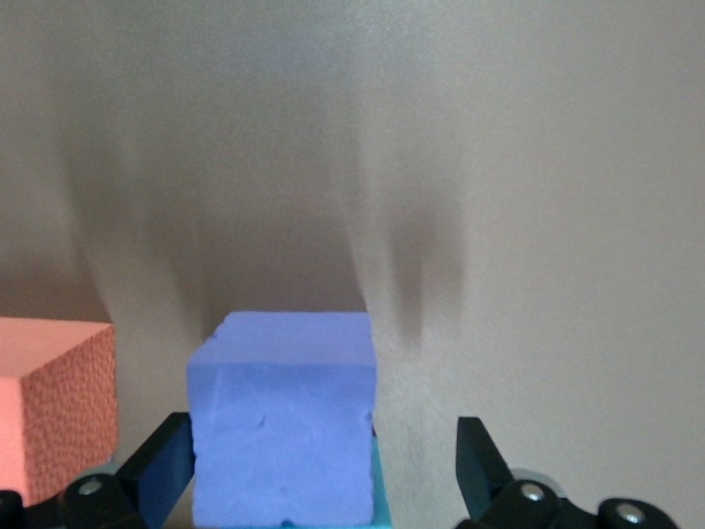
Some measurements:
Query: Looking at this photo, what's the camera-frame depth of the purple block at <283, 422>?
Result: ~131 millimeters
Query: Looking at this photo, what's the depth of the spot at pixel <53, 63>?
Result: ~173 millimeters
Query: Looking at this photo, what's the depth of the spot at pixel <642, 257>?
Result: ~193 millimeters
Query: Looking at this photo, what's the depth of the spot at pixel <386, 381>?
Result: ~198 millimeters
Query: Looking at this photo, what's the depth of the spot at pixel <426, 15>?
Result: ~175 millimeters
